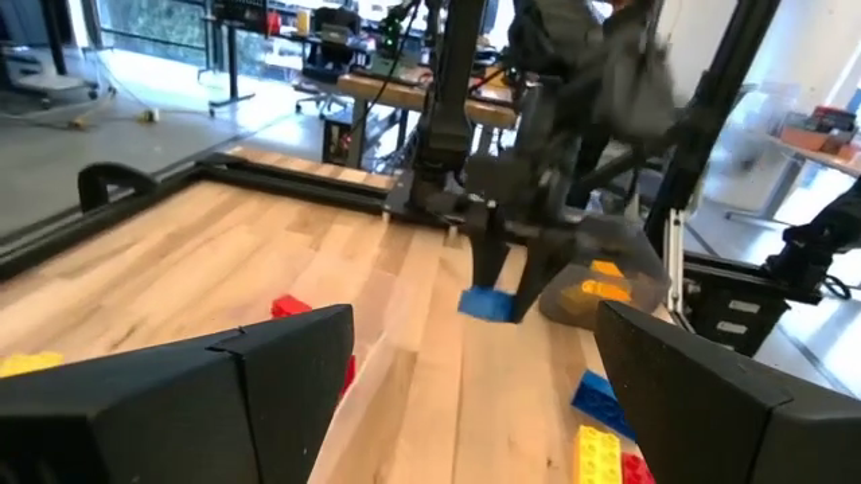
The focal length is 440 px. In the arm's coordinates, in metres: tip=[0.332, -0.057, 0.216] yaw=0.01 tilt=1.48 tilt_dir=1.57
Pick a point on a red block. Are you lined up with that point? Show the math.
Red block: at (291, 303)
Spot straight below the gripper: below the image
Offset right in the image ≈ -0.114 m
Offset up in the image ≈ 0.262 m
Image right, in the arm's axes = (cos(yaw), sin(yaw)) = (cos(0.01), sin(0.01)) = (1.000, 0.010)
Image up, in the arm's axes = (-sin(yaw), cos(yaw)) = (-0.010, 1.000)
Move = offset right × image right + offset up × image up = -0.114 × (1.000, 0.010) + 0.262 × (-0.010, 1.000) = (-0.117, 0.261) m
New position = tip + move = (0.332, -0.057) + (-0.117, 0.261) = (0.215, 0.204) m
Distance to move = √((-0.117)² + 0.261²) = 0.286 m
Lined up (within 0.02 m)? 0.286 ≥ 0.02, so no
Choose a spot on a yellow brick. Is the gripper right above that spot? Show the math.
Yellow brick: at (596, 444)
Spot straight below the gripper: below the image
Offset right in the image ≈ 0.161 m
Offset up in the image ≈ 0.156 m
Image right, in the arm's axes = (cos(yaw), sin(yaw)) = (cos(0.01), sin(0.01)) = (1.000, 0.010)
Image up, in the arm's axes = (-sin(yaw), cos(yaw)) = (-0.010, 1.000)
Move = offset right × image right + offset up × image up = 0.161 × (1.000, 0.010) + 0.156 × (-0.010, 1.000) = (0.159, 0.158) m
New position = tip + move = (0.332, -0.057) + (0.159, 0.158) = (0.491, 0.101) m
Distance to move = √(0.159² + 0.158²) = 0.224 m
Lined up (within 0.02 m)? 0.224 ≥ 0.02, so no
